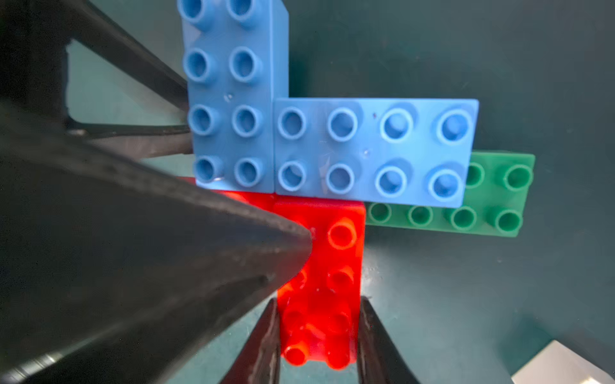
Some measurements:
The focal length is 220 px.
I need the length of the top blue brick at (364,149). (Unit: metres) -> 0.062 metres
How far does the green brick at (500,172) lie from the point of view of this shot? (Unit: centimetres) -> 8.3 centimetres
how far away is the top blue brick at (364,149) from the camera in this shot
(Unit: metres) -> 0.071 metres
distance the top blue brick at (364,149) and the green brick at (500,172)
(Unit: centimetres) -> 5.7 centimetres
